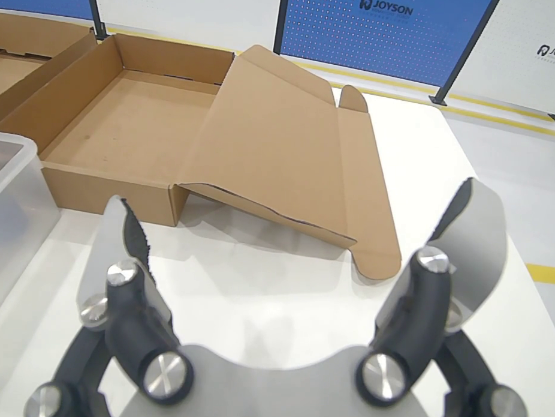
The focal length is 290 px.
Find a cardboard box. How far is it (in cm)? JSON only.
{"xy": [146, 121], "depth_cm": 43.2}
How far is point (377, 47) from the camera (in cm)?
228.6
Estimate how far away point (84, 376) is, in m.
0.070
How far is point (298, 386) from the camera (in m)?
0.057
